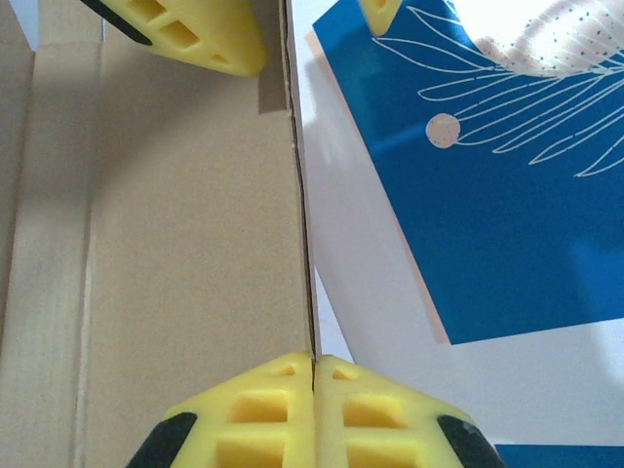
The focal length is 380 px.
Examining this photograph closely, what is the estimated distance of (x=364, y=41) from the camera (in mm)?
427

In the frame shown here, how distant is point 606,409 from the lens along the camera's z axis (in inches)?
14.41

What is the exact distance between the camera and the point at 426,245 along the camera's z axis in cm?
43.6

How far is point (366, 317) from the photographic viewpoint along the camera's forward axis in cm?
50.4

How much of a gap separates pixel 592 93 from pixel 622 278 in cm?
16.4

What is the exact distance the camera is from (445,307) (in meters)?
0.439

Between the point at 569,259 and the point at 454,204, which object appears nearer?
the point at 569,259

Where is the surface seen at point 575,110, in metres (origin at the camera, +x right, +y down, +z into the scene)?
(0.231, -0.108, 0.330)

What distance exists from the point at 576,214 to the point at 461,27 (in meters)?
0.207

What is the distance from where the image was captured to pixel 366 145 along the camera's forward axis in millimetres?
453

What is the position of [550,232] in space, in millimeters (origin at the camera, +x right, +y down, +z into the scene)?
(229, -1, 362)

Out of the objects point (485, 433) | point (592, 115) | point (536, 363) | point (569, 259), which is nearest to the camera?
point (592, 115)

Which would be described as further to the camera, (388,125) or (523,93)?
(388,125)

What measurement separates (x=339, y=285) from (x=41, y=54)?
0.392m

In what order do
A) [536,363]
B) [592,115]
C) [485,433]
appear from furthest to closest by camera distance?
[485,433], [536,363], [592,115]

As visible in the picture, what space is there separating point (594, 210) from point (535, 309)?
0.363ft

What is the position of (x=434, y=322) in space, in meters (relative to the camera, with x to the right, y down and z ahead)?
(0.146, 0.104, 0.450)

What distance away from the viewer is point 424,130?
0.410 meters

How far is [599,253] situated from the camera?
343 mm

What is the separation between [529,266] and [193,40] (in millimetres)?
375

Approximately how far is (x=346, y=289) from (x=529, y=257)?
0.222m

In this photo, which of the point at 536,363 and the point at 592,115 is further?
the point at 536,363

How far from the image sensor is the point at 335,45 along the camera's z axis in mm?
448
